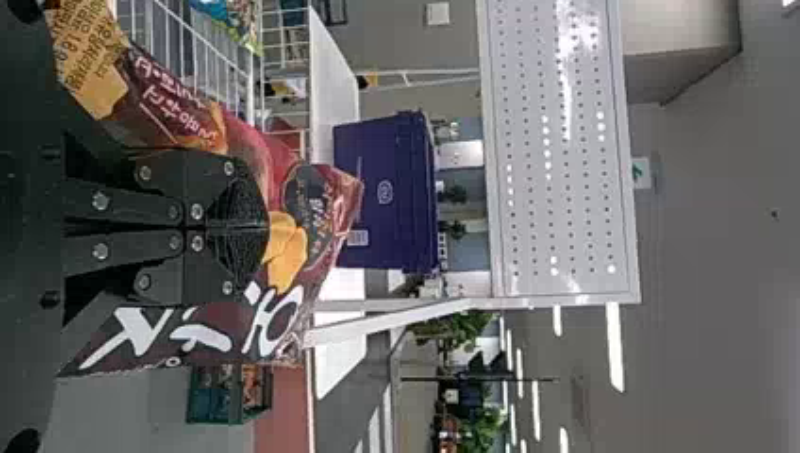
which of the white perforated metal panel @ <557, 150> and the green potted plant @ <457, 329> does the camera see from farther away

green potted plant

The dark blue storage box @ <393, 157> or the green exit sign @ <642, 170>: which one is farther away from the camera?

green exit sign

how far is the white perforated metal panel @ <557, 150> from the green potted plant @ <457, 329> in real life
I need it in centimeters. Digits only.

874.4

